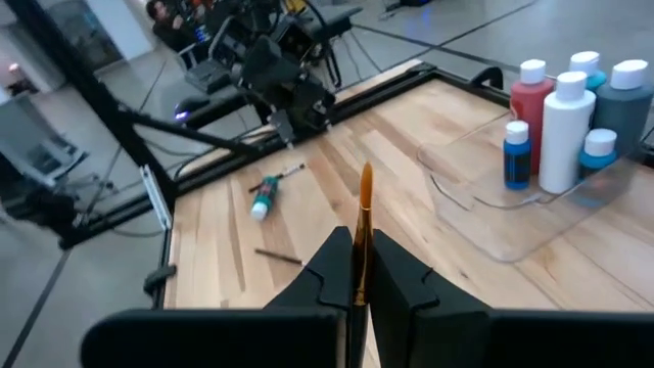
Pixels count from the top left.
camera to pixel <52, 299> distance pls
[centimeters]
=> It's 207.7 cm away.
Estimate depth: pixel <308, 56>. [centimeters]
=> The camera is 47.0 cm from pixel <308, 56>.
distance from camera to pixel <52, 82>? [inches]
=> Around 179.0 in.
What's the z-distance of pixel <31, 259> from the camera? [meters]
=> 2.562 m.
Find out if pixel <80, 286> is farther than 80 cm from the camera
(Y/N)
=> Y
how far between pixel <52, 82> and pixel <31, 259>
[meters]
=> They're about 3.189 m apart.
